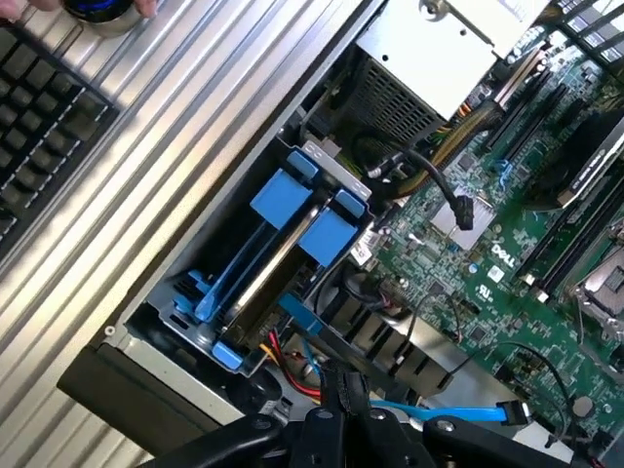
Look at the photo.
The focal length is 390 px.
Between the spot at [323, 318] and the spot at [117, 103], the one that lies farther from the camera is the spot at [117, 103].
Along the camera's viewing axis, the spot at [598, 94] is 35.5 centimetres out.
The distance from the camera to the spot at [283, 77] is 36.3 centimetres.
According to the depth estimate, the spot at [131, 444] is 36.7 centimetres from the camera.
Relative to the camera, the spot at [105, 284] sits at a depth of 35.9 centimetres.
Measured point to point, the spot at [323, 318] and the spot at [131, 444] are 24.3 centimetres apart.
